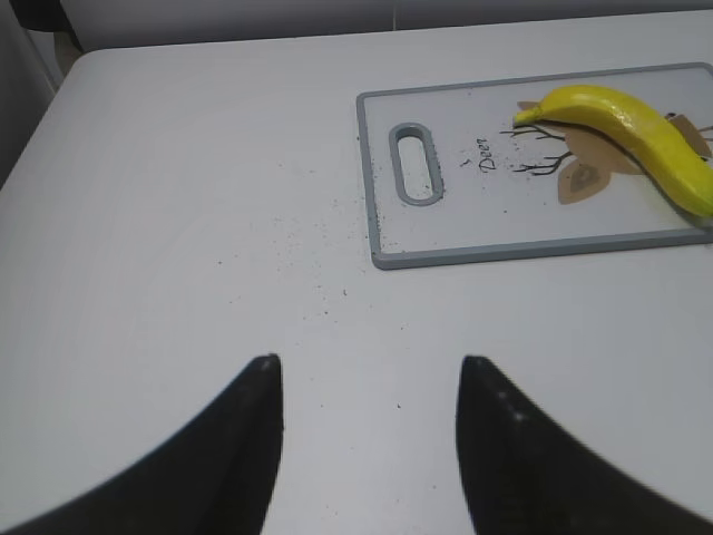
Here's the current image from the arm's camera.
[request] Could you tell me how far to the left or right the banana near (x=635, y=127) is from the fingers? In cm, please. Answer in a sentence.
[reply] For the fingers to line up with the banana near (x=635, y=127), the hand should shift 22.5 centimetres to the right.
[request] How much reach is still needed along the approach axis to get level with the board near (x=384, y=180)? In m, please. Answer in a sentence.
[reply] The along-axis distance from the fingertips to the board near (x=384, y=180) works out to 0.368 metres.
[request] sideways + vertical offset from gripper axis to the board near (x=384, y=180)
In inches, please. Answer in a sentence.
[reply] To center the board near (x=384, y=180) on the tool axis, the gripper moves 0.7 inches to the right and 1.4 inches down.
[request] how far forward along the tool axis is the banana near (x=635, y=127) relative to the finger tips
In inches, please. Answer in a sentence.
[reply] In the gripper's forward direction, the gap from the tips to the banana near (x=635, y=127) measures 14.4 inches.
